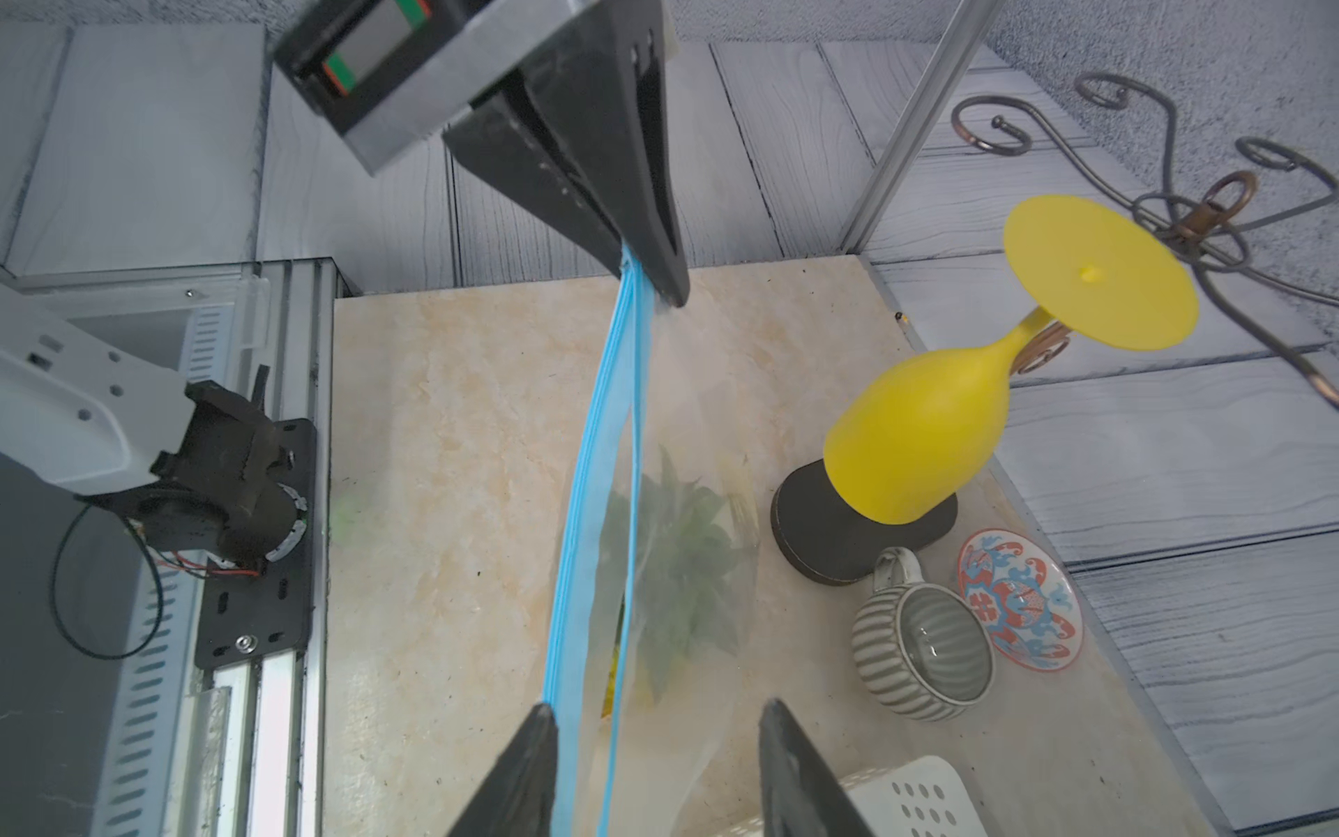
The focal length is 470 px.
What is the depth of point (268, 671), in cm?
35.5
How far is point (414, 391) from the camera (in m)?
0.481
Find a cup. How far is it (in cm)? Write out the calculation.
Location: (918, 635)
Edges: (870, 691), (959, 597)
Size in the image = √((959 − 870)² + (691 − 597)²) = 129 px
Actual size ≈ 10.2 cm
Distance = focal length × actual size ÷ size in the image = 470 × 10.2 ÷ 129 = 37.2 cm
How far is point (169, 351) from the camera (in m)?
0.455
